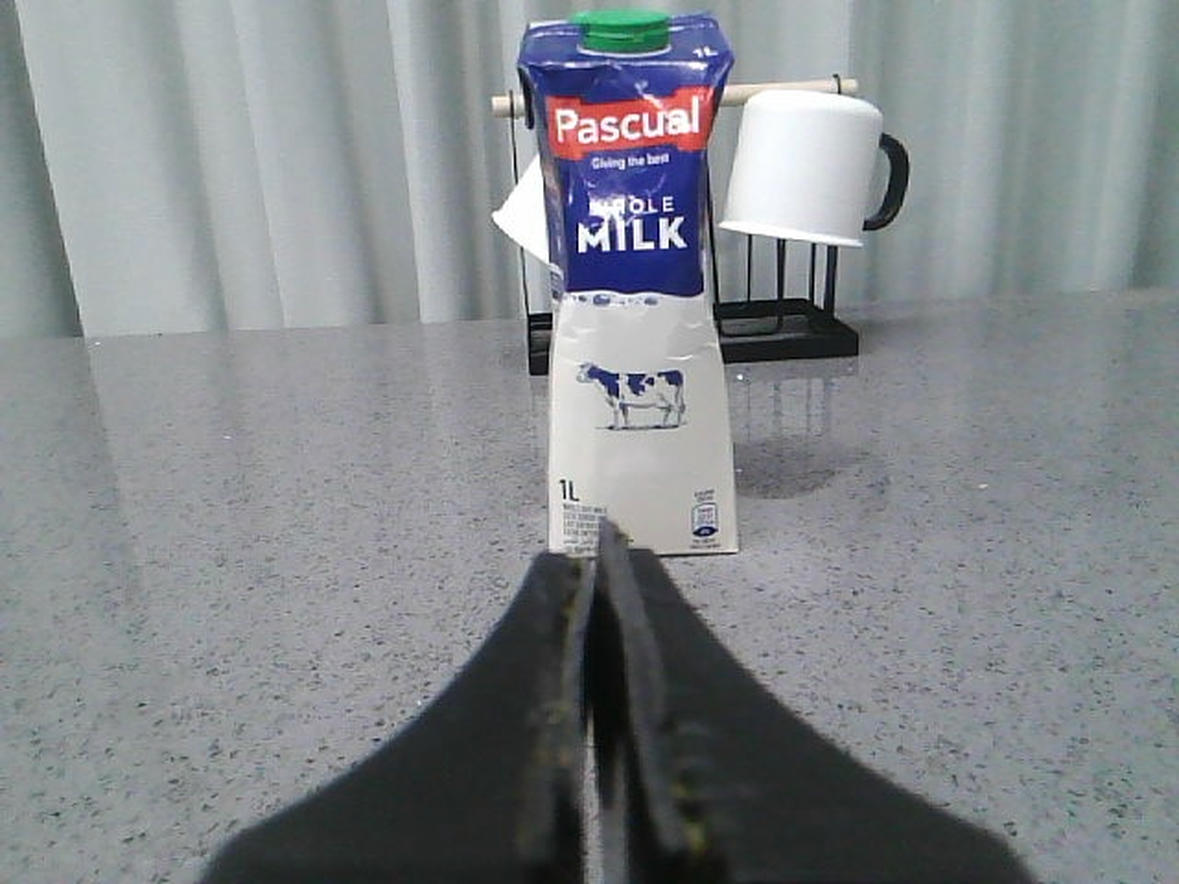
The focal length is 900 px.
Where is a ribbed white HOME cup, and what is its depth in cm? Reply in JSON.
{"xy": [807, 146], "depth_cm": 54.5}
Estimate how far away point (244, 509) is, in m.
0.42
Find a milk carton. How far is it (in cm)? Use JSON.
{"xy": [623, 83], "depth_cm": 29.9}
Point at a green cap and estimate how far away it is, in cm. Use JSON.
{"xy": [603, 37], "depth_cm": 30.3}
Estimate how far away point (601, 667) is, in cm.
10.8
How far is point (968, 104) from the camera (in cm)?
73.3
